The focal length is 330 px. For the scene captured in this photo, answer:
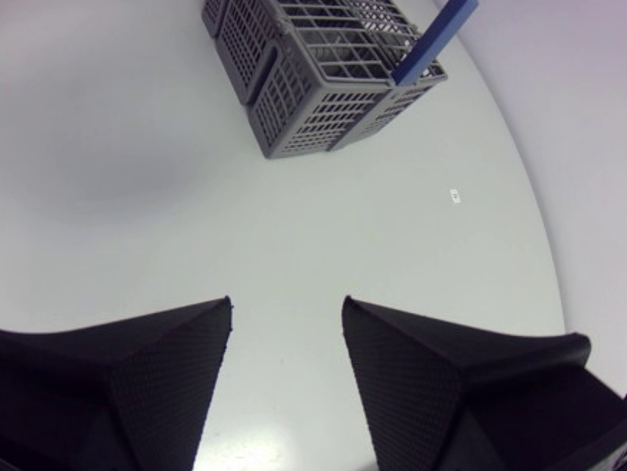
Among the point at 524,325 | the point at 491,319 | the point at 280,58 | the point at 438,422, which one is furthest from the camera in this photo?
the point at 524,325

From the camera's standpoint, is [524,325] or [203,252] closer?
[203,252]

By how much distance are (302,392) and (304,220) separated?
0.151 metres

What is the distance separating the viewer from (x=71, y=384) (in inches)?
1.57

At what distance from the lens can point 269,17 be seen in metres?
0.196

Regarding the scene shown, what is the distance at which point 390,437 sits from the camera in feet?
0.271

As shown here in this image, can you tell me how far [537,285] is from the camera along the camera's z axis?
1.466 ft

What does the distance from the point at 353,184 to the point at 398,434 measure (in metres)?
0.270

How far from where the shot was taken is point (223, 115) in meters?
0.282

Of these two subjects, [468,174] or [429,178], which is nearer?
[429,178]

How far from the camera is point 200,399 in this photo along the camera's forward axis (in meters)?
0.096

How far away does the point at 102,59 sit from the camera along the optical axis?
0.786 feet

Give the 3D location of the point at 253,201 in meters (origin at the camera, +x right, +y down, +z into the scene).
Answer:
(-0.051, -0.029, 0.274)

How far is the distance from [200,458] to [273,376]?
9.4 centimetres

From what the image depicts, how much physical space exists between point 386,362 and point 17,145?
0.317m

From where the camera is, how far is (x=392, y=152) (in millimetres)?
362

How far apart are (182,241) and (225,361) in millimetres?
99

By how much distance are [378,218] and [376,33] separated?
179mm

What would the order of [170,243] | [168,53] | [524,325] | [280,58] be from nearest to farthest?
[280,58], [170,243], [168,53], [524,325]

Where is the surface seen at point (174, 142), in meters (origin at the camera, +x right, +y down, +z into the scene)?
(-0.120, -0.080, 0.256)

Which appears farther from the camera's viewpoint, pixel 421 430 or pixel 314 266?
pixel 314 266

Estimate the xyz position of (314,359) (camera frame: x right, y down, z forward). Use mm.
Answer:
(2, 105, 264)

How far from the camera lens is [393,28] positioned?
0.242 m
